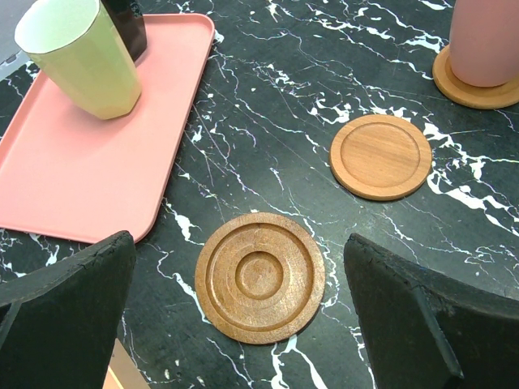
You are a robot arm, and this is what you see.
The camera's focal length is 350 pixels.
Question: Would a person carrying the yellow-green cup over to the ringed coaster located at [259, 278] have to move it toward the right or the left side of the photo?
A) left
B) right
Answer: B

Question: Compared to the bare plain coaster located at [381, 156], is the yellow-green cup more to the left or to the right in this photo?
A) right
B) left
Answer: B

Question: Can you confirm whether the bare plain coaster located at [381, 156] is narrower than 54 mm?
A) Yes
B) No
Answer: B

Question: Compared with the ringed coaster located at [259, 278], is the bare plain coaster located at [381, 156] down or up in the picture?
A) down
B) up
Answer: B

